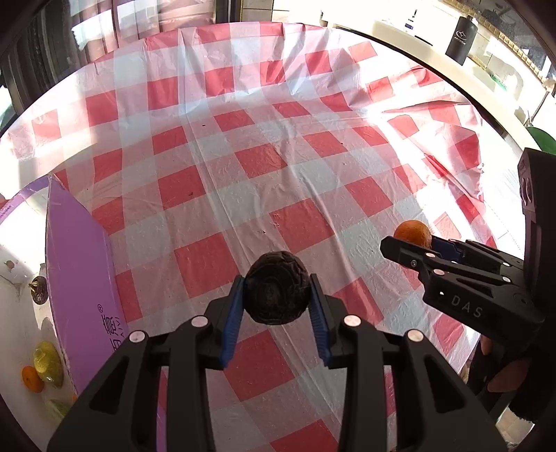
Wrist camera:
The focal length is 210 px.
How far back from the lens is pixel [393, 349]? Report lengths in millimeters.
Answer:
63 millimeters or so.
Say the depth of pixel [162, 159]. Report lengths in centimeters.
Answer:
26.3 centimeters.
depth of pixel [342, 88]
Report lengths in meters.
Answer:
Roughly 0.369 meters.
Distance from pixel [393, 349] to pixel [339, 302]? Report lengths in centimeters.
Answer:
The distance is about 3.4 centimeters.
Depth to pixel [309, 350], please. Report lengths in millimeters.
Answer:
It's about 173 millimeters away.
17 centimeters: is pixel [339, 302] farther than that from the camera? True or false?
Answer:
false
